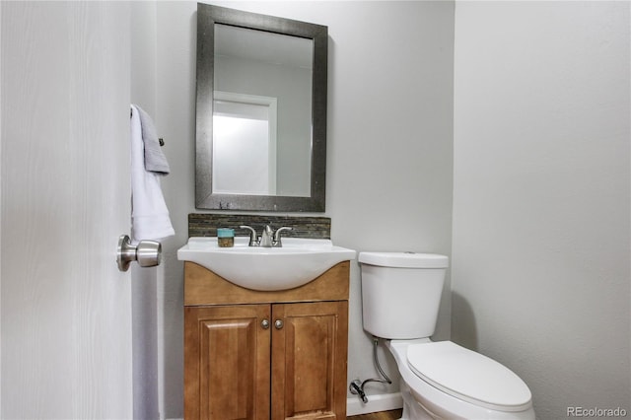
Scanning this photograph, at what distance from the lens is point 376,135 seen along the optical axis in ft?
5.61

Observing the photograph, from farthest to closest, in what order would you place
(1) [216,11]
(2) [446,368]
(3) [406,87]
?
(3) [406,87] → (1) [216,11] → (2) [446,368]

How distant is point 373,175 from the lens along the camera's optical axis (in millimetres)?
1701

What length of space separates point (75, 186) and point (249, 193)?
4.03 ft

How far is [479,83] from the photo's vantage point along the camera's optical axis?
1658 mm

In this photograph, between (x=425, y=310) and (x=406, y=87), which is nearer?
(x=425, y=310)

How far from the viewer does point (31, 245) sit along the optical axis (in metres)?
0.23

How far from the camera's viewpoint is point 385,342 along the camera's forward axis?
60.7 inches

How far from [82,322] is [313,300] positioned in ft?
3.20

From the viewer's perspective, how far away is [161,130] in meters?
1.44

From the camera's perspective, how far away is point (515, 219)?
1.43 meters

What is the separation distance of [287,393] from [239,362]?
230 mm

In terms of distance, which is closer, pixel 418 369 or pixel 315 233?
pixel 418 369

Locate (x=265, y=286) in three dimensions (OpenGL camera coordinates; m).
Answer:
(-0.18, -0.28, -1.17)

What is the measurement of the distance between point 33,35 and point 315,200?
4.54 ft

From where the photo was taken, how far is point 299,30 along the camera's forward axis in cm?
159

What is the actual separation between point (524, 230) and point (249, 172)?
4.16 feet

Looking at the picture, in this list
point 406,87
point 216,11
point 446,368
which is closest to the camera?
point 446,368

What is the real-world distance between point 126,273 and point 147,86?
1.05 m

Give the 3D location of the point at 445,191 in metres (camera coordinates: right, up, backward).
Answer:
(0.74, 0.10, -1.82)

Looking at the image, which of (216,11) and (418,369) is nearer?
(418,369)

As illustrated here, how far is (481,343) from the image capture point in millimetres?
1584

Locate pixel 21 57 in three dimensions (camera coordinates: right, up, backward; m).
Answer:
(-0.21, 0.11, -0.22)
